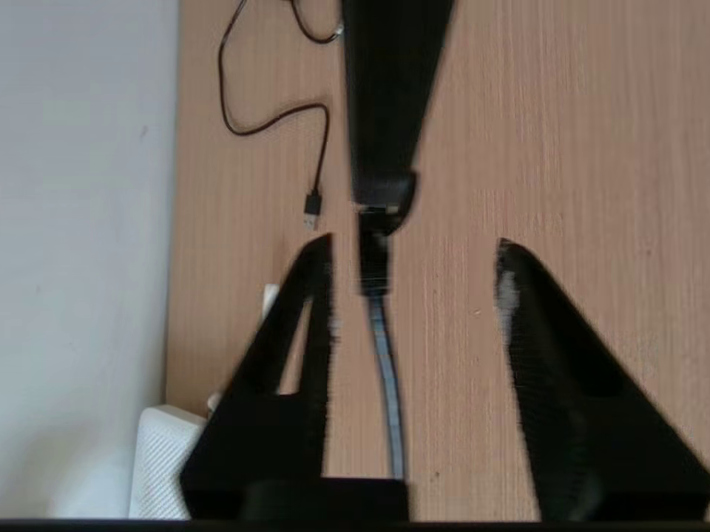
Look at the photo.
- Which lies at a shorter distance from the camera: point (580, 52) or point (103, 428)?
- Point (580, 52)
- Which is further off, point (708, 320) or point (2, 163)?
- Point (2, 163)
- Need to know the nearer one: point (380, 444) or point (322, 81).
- Point (380, 444)
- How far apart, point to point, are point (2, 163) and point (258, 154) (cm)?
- 20.1 centimetres
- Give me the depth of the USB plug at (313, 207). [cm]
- 39.1 centimetres
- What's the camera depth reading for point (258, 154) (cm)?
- 44.2 centimetres
